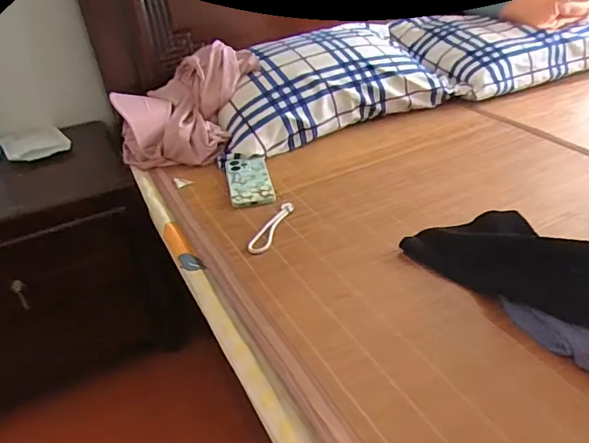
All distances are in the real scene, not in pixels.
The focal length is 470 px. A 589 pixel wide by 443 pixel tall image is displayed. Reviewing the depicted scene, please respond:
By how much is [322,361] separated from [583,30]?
118.6cm

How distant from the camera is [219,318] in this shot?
1.946 ft

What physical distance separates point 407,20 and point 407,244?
35.65 inches

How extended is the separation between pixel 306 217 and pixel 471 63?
66.3 centimetres

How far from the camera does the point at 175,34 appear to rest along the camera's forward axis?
1.080m

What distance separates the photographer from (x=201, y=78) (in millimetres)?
1003

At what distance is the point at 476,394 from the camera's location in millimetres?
474

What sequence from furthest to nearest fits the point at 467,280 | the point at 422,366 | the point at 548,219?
the point at 548,219 → the point at 467,280 → the point at 422,366

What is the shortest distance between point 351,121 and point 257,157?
239 millimetres

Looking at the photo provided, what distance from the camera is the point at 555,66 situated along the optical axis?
117.4 cm

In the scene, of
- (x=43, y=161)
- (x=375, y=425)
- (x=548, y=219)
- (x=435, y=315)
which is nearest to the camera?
(x=375, y=425)

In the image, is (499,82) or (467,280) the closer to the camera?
(467,280)

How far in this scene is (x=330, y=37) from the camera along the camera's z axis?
3.649 ft

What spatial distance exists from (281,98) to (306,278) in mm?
467

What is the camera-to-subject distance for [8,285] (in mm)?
865

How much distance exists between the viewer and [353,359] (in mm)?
515

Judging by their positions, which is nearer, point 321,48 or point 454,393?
point 454,393

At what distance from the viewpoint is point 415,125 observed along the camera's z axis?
1.032 metres

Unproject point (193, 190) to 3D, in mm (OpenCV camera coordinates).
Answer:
(-189, -58, 869)

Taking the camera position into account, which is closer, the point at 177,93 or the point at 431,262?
the point at 431,262

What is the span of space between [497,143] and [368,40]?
0.406 meters

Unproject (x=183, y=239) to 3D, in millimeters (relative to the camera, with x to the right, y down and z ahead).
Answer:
(-179, 28, 749)

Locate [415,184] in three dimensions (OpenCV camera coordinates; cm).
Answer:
(21.1, -6.5, 81.1)
